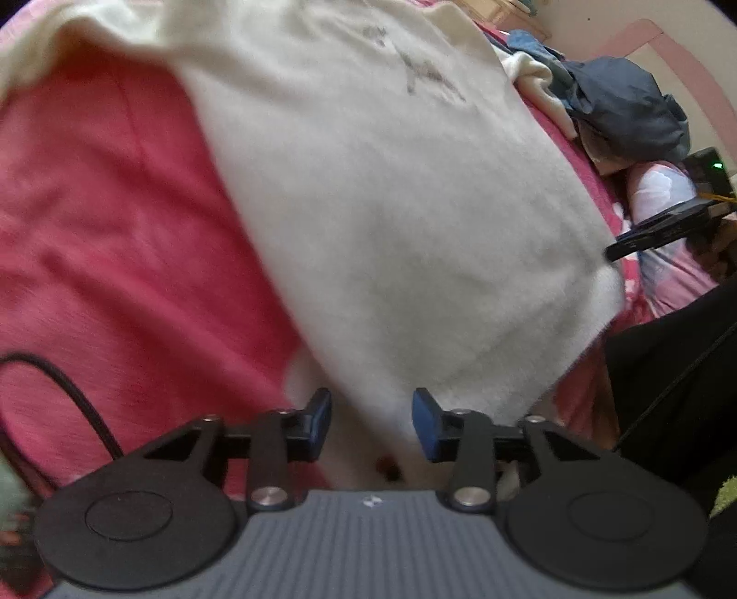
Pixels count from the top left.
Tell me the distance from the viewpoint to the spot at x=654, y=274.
Its depth is about 44 centimeters.
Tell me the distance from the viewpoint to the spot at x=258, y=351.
Its depth is about 17 centimeters.
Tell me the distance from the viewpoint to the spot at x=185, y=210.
Its depth is about 17 centimeters.
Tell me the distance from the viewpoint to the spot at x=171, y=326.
Its depth is about 15 centimeters.
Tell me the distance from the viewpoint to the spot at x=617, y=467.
Its depth is about 6 centimeters.
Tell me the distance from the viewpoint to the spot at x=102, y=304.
Its depth is about 13 centimeters.
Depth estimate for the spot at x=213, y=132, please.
It's roughly 18 centimeters from the lens.
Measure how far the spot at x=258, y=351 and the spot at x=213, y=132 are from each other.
Roughly 15 centimeters in a straight line.
